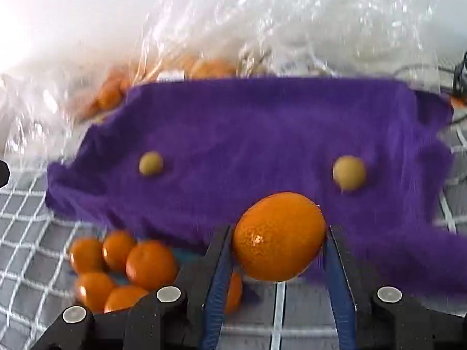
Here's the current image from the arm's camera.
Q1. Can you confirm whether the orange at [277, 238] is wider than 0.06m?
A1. no

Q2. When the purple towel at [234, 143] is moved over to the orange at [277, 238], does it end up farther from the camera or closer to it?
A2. closer

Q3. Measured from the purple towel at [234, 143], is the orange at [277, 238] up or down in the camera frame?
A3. down

